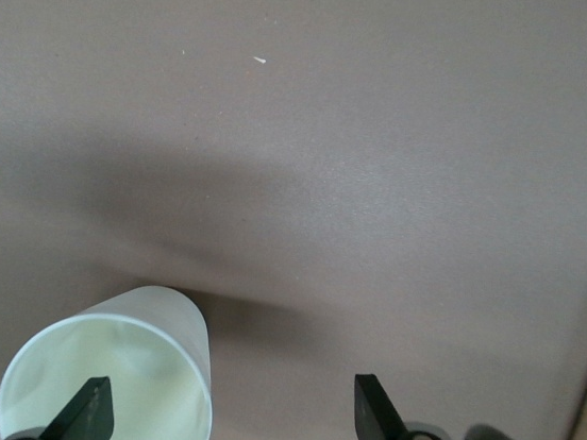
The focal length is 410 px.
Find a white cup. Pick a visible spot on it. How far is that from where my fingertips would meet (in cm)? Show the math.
Where the fingertips would meet: at (232, 381), depth ≈ 16.4 cm
White cup: at (143, 338), depth ≈ 22.3 cm
Ahead = object depth - fingertip depth = 22.3 - 16.4 = 5.9 cm
Right of the fingertips ≈ -5.3 cm
Down from the fingertips ≈ -0.1 cm
Distance = sqrt(ahead^2 + right^2 + down^2) = sqrt(5.9^2 + (-5.3)^2 + (-0.1)^2) = 7.9 cm
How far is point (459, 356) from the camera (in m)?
0.227
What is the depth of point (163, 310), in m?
0.170
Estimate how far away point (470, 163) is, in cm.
21.5
